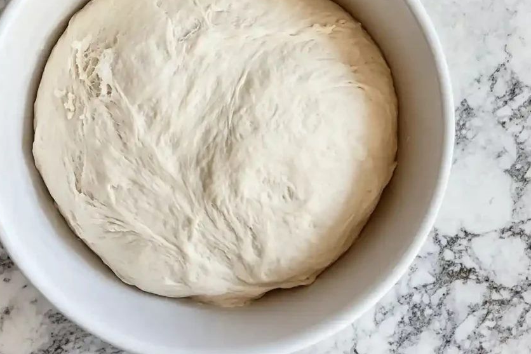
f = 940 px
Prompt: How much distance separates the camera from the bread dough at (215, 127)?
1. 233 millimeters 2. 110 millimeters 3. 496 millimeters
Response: 3.

